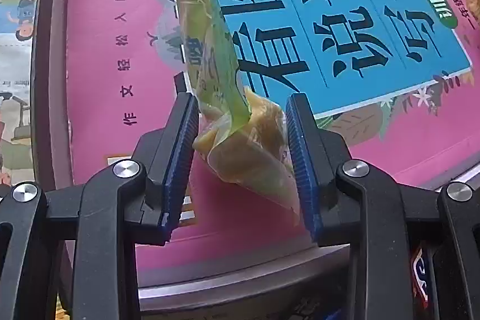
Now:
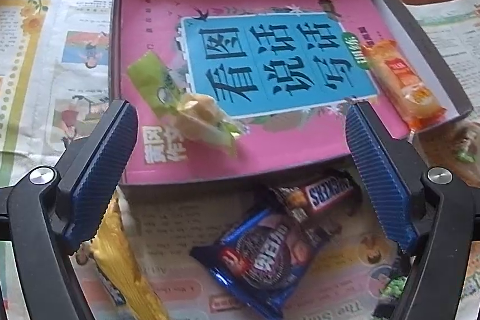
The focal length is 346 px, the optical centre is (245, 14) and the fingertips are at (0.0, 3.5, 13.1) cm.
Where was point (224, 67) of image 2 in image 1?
[249, 29]
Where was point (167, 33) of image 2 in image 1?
out of view
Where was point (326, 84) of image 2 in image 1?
[407, 54]
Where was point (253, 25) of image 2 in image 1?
out of view
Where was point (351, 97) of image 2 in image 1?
[442, 74]
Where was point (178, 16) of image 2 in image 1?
out of view
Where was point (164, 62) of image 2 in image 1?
[145, 24]
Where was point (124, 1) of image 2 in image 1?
out of view
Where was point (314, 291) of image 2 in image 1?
out of view
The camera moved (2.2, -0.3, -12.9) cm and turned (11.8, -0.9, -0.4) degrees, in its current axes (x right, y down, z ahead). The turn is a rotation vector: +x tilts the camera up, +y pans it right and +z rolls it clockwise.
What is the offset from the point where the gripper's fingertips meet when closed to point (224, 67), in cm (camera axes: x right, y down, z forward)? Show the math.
Same point in image 1: (249, 29)
Lens distortion: small
Corrected for the turn = (249, 29) rotated by (-11.8, 0.9, 0.4) degrees = (254, 102)
Disparity in y = 102 - 67 = 35 px
Pixels from centre = 102 - 14 = 88 px
Depth = (focal length · move down - pixels from centre · move ahead) / disparity = (346 · (-0.3) - 88 · (-12.9)) / 35 = (-103.8 - (-1135.2)) / 35 = 1031.4 / 35 = 29.5 cm
Right of the camera = (x - centre x) · depth / focal length = (224 - 245) · 29.5 / 346 = -1.8 cm
Down from the camera = (y - centre y) · depth / focal length = (67 - 14) · 29.5 / 346 = 4.5 cm
From the fingertips = (right, down, depth) - fingertips = (-1.8, 4.5, 29.5) - (0.0, 3.5, 13.1) = (-1.8, 1.0, 16.4) cm
Between the fingers? no
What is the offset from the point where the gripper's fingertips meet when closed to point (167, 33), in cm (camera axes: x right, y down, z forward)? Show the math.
Same point in image 1: out of view, so can't triangulate
Estimated depth ≈ 31.0 cm
Right of the camera = (x - centre x) · depth / focal length = (167 - 245) · 31.0 / 346 = -7.0 cm
Down from the camera = (y - centre y) · depth / focal length = (33 - 14) · 31.0 / 346 = 1.7 cm
From the fingertips = (right, down, depth) - fingertips = (-7.0, 1.7, 31.0) - (0.0, 3.5, 13.1) = (-7.0, -1.8, 17.9) cm
Between the fingers? no
